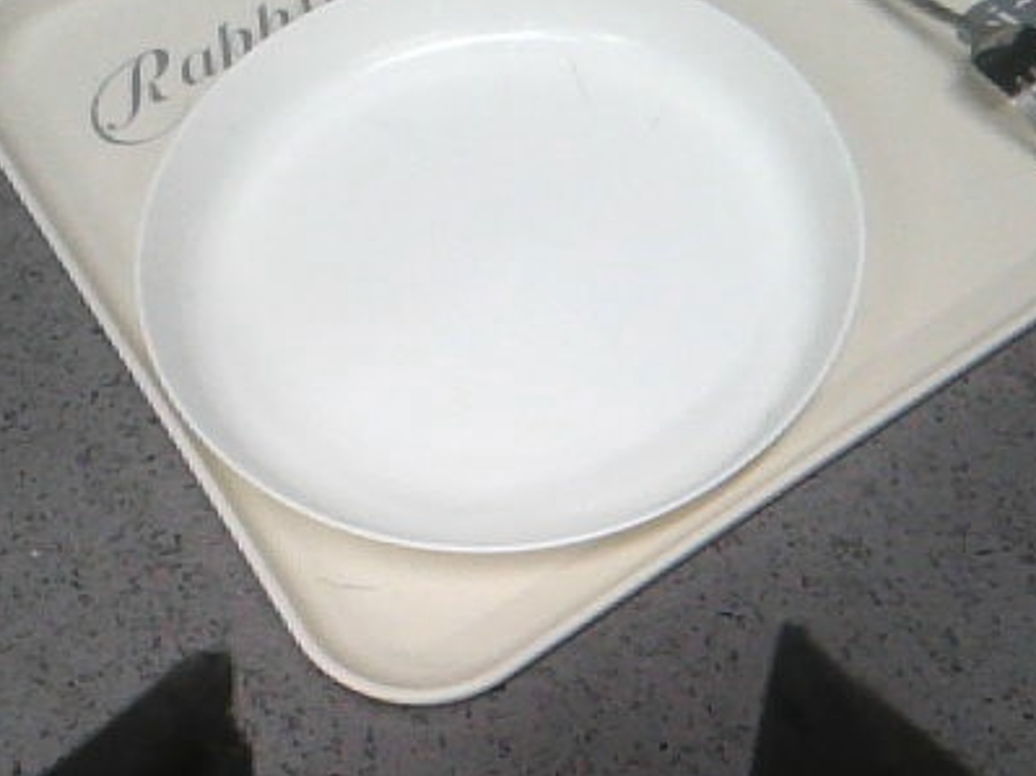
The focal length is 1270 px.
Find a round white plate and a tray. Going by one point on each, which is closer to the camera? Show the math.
Round white plate: at (499, 245), depth: about 33.8 cm
Tray: at (84, 63), depth: about 38.3 cm
Comparison: 33.8 < 38.3
Answer: round white plate
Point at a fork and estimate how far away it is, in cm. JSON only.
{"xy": [1019, 58], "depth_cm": 34.3}
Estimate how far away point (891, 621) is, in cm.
28.5
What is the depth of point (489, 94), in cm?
36.3
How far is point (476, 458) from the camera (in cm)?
30.9
